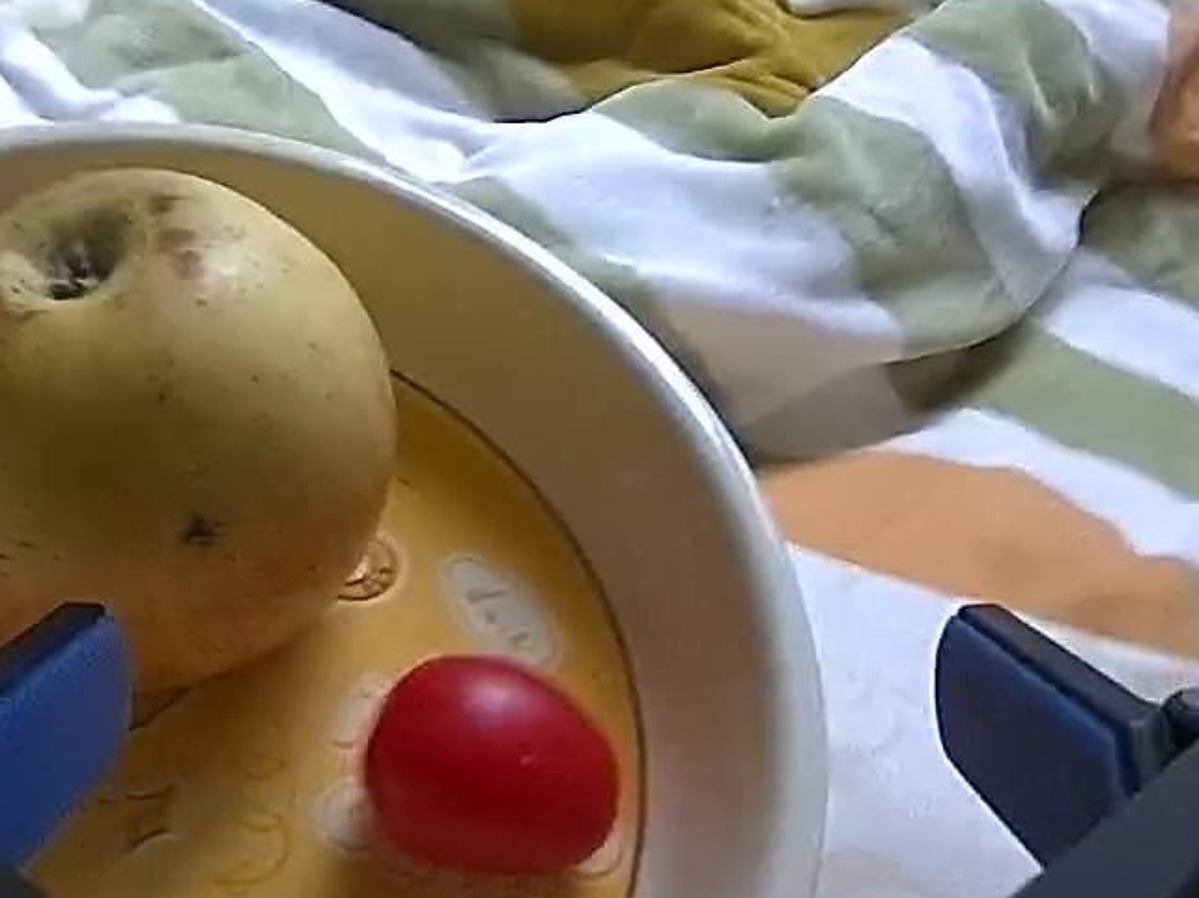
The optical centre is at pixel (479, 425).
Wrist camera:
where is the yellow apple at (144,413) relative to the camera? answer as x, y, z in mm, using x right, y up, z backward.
(-45, -14, -162)
